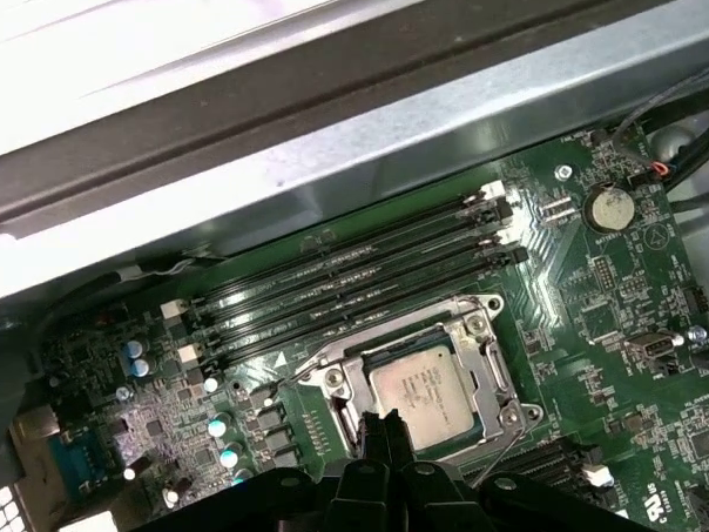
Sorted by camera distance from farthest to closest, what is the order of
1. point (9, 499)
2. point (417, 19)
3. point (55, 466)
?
point (55, 466) > point (9, 499) > point (417, 19)

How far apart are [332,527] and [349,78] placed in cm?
7.6

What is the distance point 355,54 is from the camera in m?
0.07

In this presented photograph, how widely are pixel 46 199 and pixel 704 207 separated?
0.919 ft

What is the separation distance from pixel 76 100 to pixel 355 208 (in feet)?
0.52

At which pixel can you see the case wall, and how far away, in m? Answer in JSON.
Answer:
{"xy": [338, 139], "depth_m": 0.067}

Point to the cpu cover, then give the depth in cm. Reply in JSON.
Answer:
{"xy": [488, 385], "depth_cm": 21.0}

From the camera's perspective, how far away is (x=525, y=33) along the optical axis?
6.7cm

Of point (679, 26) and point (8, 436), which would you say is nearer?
point (679, 26)

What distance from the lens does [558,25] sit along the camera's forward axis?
0.07 meters

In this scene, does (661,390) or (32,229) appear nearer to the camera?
(32,229)

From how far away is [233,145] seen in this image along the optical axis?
0.217 ft

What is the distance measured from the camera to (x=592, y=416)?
0.22 metres

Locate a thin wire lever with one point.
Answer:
[501, 453]

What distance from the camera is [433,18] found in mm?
65

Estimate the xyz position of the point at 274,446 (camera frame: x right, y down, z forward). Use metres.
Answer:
(-0.036, 0.082, 0.209)

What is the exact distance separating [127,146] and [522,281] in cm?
19.0

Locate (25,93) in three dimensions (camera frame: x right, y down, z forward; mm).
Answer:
(-168, -88, 238)

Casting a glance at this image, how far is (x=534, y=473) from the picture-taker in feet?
0.70

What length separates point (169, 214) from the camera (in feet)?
0.22
